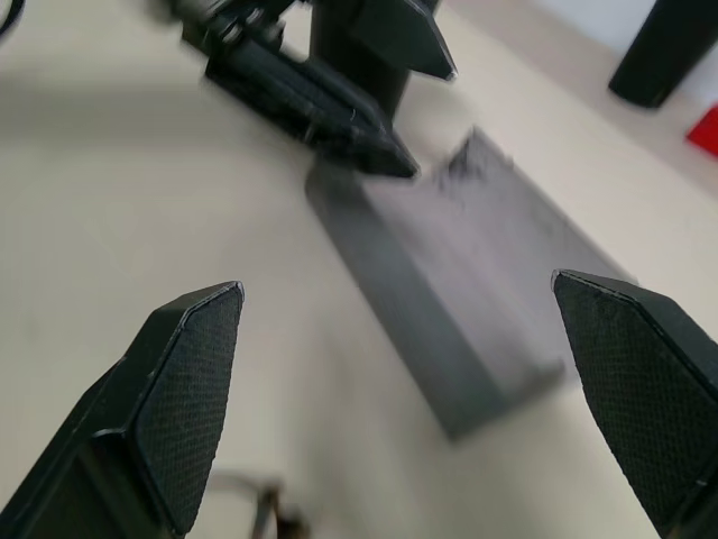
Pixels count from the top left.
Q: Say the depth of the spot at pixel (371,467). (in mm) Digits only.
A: 156
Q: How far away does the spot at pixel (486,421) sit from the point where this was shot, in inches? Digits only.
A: 7
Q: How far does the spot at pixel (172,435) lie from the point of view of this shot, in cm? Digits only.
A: 6
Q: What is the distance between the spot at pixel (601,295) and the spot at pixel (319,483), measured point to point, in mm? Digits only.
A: 111
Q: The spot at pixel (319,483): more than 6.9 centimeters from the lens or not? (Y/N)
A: Y
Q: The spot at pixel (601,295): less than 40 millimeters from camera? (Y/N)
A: N
